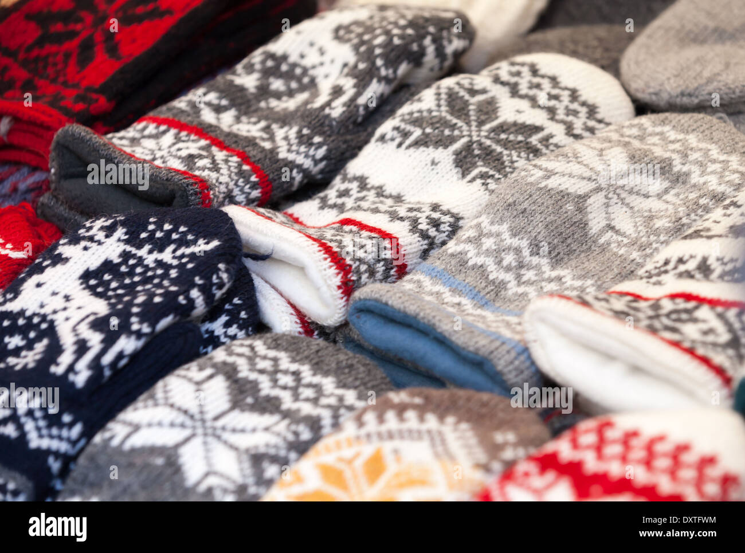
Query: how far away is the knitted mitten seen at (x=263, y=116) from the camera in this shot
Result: 51.3 centimetres
